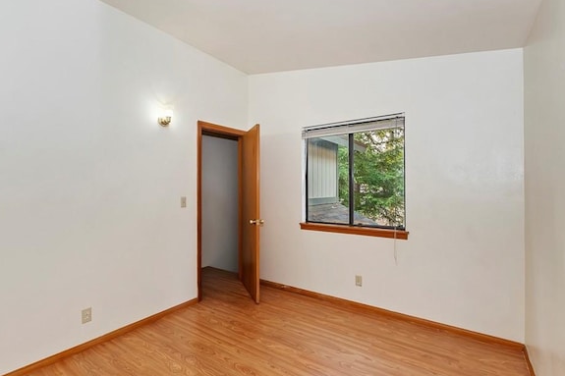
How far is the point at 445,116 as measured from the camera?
2.72m

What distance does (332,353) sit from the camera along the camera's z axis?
2.29 m

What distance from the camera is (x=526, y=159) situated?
92.6 inches

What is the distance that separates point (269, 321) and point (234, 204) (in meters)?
2.27

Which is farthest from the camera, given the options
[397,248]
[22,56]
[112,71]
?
[397,248]

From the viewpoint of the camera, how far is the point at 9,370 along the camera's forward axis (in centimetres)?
191

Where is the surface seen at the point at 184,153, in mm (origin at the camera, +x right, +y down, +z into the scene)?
(-1037, -360, 3135)

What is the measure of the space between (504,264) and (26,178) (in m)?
3.66

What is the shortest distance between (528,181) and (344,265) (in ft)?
5.81

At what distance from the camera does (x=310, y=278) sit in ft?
11.6

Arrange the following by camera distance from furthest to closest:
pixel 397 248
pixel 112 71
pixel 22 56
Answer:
pixel 397 248 → pixel 112 71 → pixel 22 56

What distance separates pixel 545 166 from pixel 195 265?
3058 millimetres

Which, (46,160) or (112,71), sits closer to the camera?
(46,160)

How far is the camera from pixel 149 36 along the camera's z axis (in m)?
2.78

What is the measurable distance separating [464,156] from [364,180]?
947 mm

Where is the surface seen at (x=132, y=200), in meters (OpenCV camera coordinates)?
(-1.35, 0.12, 2.65)

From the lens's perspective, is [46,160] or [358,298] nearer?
[46,160]

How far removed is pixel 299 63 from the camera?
3342mm

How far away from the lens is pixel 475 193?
2.59 metres

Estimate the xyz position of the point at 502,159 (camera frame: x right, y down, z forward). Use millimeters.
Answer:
(1794, -230, 2498)

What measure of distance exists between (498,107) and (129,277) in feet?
11.3

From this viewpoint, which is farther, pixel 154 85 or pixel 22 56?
pixel 154 85

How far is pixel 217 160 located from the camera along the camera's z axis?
15.6 ft
